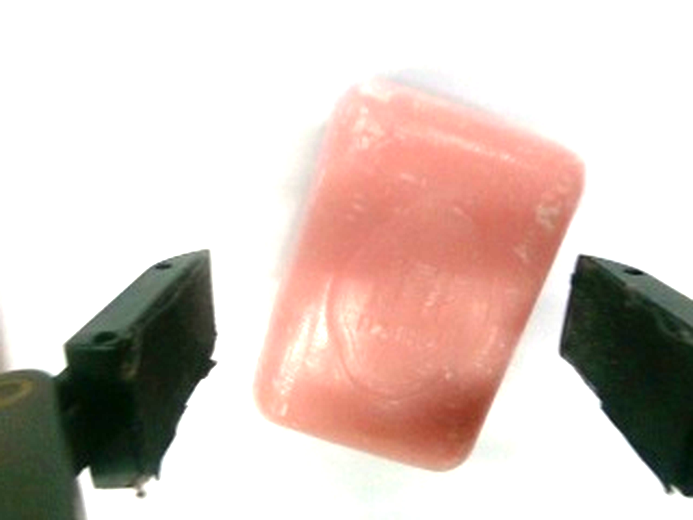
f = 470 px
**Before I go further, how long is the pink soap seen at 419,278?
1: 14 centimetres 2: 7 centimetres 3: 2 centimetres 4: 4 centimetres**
2: 7 centimetres

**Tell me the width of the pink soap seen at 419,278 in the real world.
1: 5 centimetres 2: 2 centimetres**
1: 5 centimetres

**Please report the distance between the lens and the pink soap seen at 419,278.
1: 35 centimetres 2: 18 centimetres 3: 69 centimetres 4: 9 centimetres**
4: 9 centimetres

